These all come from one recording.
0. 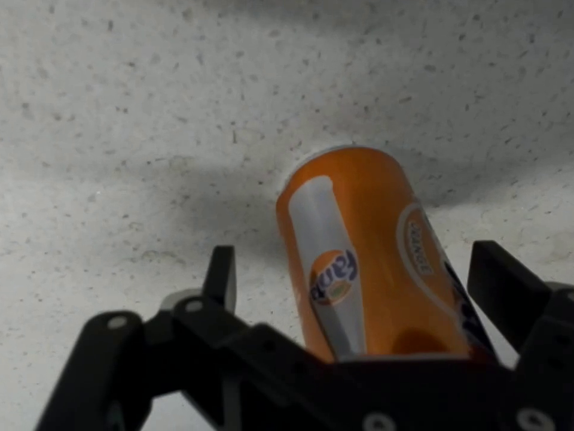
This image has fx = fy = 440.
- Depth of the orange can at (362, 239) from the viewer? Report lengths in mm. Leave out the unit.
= 149
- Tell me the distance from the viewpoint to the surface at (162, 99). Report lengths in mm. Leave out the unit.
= 146
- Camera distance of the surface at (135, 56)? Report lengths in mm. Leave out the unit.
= 133
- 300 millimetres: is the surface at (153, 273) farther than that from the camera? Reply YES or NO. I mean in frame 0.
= NO.
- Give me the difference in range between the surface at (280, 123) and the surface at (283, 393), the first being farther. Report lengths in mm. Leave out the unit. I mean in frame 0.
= 85
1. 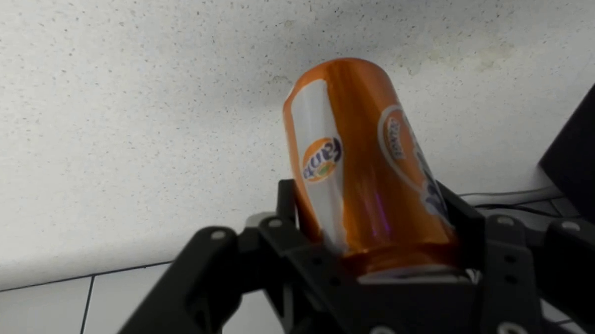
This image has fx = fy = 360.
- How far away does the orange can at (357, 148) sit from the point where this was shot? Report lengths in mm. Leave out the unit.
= 140
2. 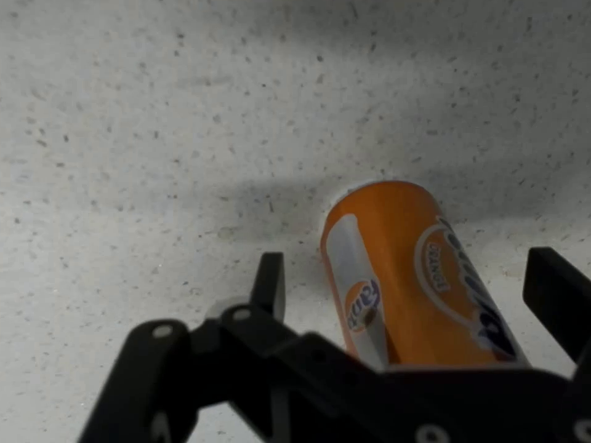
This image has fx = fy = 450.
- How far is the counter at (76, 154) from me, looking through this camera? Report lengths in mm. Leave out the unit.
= 167
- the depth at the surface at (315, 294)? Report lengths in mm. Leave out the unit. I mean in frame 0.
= 151
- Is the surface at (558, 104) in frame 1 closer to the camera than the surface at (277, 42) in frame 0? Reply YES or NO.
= NO.
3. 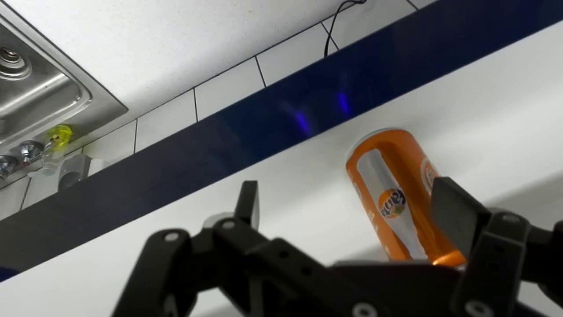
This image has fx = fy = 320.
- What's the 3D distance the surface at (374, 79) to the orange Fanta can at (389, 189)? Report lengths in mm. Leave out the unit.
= 79
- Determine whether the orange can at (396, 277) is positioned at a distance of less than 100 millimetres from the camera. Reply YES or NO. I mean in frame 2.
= NO.
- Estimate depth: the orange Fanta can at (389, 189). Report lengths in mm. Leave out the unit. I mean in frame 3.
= 221
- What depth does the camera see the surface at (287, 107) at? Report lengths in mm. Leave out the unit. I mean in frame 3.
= 250
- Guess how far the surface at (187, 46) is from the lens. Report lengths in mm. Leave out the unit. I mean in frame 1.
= 332
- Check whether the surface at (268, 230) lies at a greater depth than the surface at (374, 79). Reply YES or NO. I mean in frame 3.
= YES.
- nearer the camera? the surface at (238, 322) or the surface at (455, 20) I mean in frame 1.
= surface at (455, 20)
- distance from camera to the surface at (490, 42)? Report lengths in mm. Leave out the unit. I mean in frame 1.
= 390
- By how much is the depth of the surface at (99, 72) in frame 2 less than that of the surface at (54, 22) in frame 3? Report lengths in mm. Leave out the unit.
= 572
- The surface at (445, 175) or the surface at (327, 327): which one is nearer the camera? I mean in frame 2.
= surface at (445, 175)
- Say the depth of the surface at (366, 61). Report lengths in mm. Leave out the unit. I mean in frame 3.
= 245
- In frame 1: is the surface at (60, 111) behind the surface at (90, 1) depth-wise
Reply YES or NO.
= YES.
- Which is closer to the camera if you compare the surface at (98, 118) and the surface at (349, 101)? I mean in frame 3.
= surface at (349, 101)
